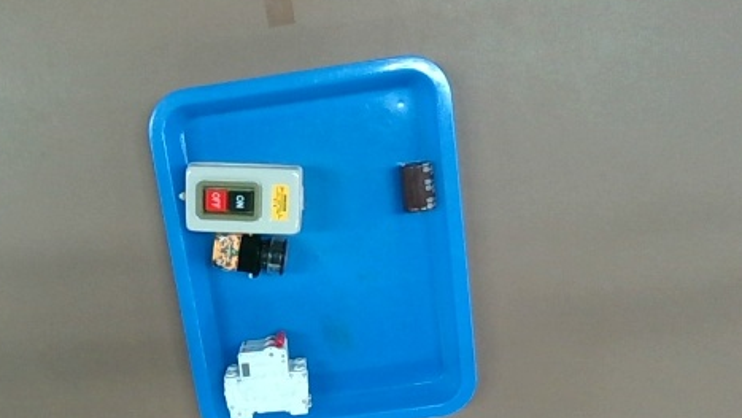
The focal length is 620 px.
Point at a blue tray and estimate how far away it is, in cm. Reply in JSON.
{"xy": [371, 302], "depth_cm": 59.2}
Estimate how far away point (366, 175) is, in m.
0.566
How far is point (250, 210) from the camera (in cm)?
52.3
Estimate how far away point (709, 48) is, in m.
0.537
